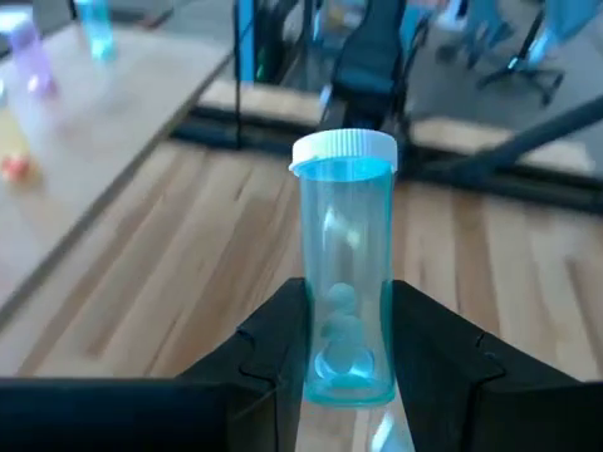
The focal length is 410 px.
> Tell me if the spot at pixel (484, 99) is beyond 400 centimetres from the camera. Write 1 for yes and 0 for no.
0
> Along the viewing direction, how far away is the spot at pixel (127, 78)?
About 40.0 centimetres
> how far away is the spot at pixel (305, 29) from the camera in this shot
About 229.7 centimetres
